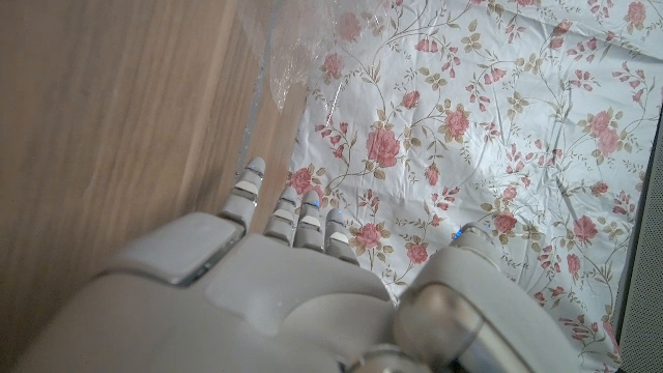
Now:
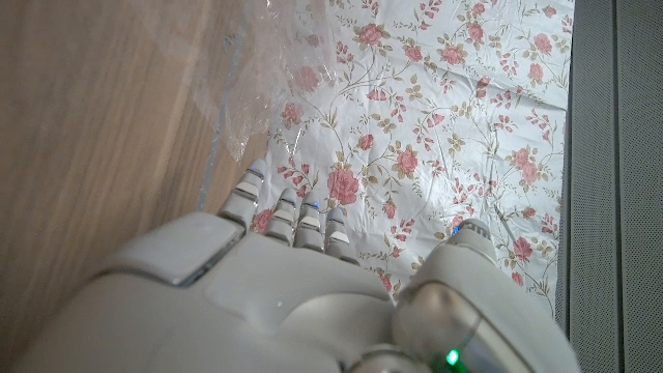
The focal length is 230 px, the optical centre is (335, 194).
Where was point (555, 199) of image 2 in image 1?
[637, 175]
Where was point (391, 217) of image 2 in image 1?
[433, 183]
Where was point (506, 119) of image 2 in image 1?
[585, 75]
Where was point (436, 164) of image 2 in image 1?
[491, 127]
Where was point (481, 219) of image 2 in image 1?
[538, 192]
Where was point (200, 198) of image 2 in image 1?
[245, 139]
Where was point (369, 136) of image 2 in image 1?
[415, 93]
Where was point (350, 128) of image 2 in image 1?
[394, 84]
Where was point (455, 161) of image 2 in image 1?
[514, 124]
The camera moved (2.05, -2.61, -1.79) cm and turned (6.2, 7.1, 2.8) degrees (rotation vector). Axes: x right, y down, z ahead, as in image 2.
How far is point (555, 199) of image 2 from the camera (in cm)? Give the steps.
Same point in image 1: (637, 175)
Lens distortion: small
Without the rotation = (637, 175) rotated by (-6.2, -7.1, -2.8) degrees = (568, 189)
Disparity in x = 568 - 555 = 13 px
Pixels from centre = 568 - 335 = 233 px
Depth = (focal length * move right - pixels from centre * move ahead) / disparity = (230 * 2.05 - 233 * (-1.79)) / 13 = (471.5 - (-417.07)) / 13 = 888.57 / 13 = 68.4 cm
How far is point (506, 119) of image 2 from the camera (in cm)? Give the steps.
Same point in image 1: (585, 75)
Lens distortion: small, but non-square pixels can throw off triangulation
Depth ~ 67.8 cm
